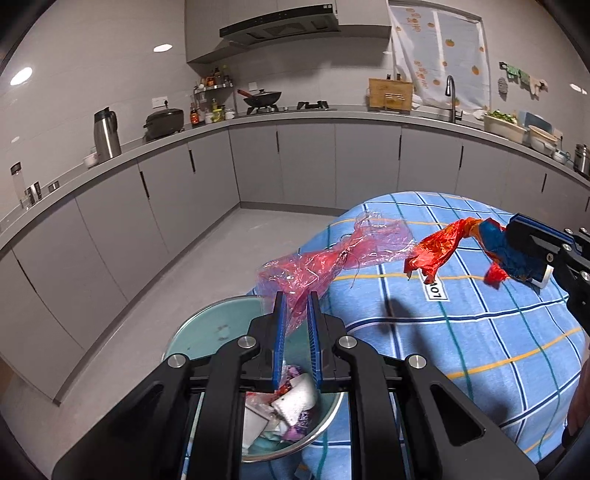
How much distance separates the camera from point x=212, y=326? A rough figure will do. 31 cm
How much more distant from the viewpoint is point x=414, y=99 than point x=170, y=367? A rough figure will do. 137 cm
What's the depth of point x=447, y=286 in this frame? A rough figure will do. 27 cm
